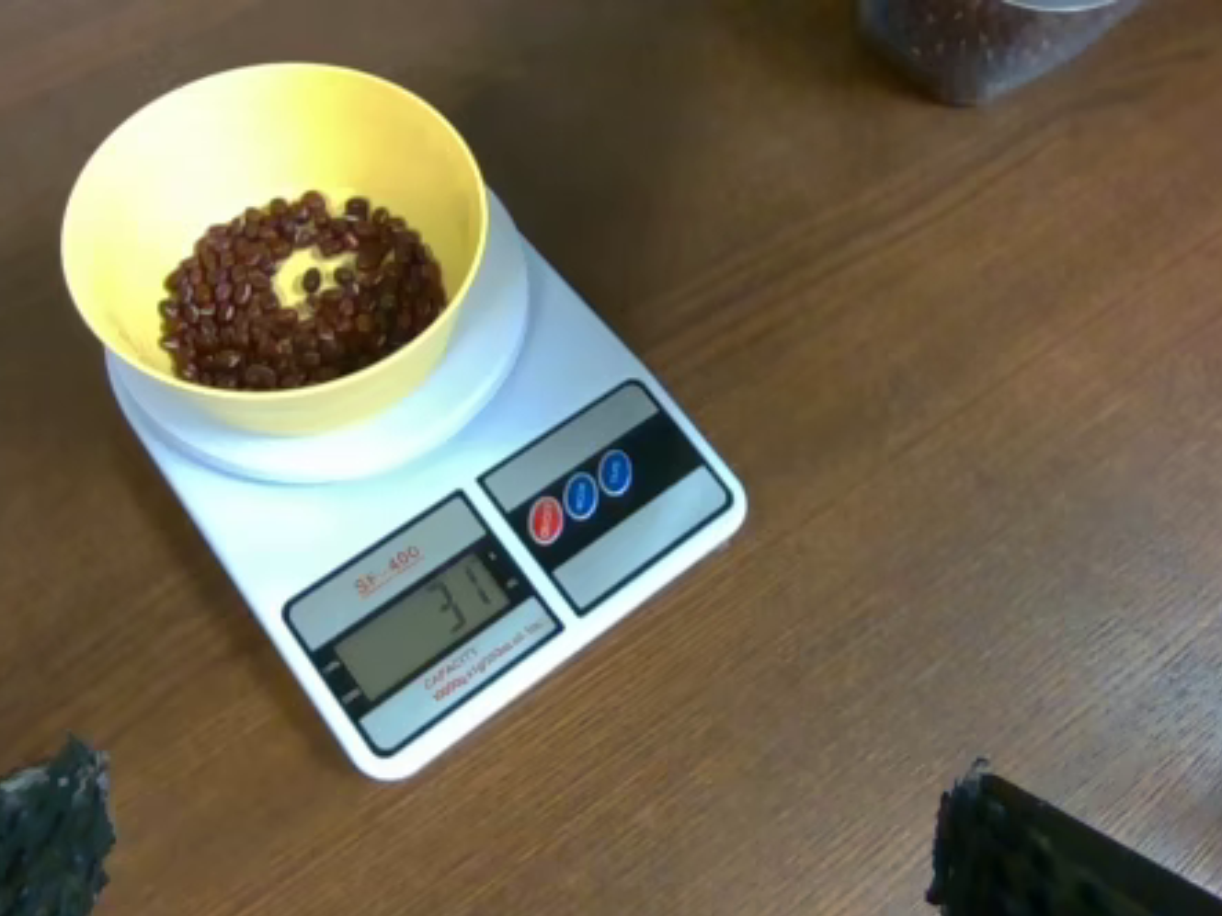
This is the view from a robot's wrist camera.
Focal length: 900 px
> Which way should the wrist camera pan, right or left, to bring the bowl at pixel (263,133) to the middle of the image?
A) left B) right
A)
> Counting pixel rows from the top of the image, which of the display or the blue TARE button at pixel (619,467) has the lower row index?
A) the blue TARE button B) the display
A)
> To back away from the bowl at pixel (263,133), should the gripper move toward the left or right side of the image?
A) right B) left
A)
